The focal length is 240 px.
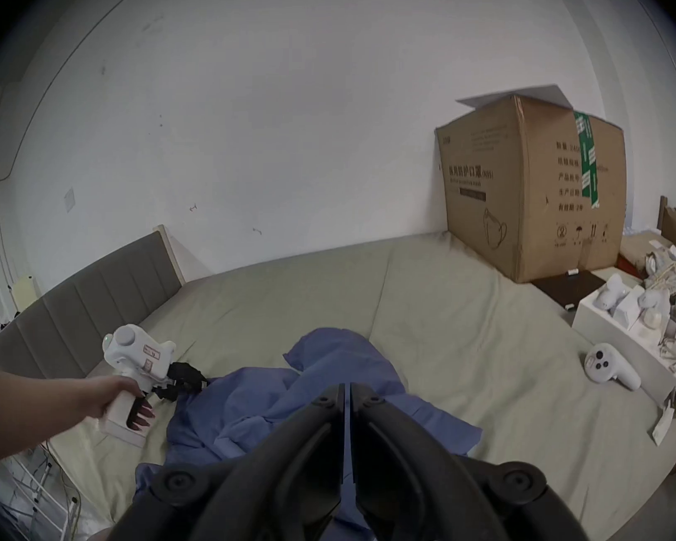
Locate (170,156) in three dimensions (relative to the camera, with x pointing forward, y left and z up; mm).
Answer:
(986, 907, 636)

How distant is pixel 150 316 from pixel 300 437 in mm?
1193

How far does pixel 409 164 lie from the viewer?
3.202 feet

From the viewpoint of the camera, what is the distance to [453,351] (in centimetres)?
37.2

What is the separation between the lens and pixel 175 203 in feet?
3.568

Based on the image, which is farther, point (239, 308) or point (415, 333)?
point (239, 308)

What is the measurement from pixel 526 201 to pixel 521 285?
0.220 m

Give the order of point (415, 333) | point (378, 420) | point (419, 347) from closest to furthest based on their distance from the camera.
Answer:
1. point (378, 420)
2. point (419, 347)
3. point (415, 333)

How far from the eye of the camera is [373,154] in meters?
0.972

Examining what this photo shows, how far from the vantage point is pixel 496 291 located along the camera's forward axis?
507 mm

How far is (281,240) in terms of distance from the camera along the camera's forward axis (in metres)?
1.147

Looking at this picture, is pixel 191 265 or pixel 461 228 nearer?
pixel 461 228

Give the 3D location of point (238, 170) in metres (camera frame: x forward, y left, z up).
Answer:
(1.022, 0.478, 0.486)

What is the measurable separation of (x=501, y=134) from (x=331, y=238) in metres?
0.840

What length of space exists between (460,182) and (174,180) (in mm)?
1387

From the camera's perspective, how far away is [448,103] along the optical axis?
2.756ft

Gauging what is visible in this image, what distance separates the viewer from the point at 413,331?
450mm

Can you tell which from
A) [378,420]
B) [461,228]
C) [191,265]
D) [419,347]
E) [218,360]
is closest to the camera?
[378,420]

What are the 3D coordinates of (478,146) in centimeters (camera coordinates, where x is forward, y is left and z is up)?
(59.2, -43.3, 39.6)

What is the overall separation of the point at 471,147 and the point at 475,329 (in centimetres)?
60.5

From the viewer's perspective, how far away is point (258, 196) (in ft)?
3.509

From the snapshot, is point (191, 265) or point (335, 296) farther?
point (191, 265)

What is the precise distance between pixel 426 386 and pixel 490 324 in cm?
20.7
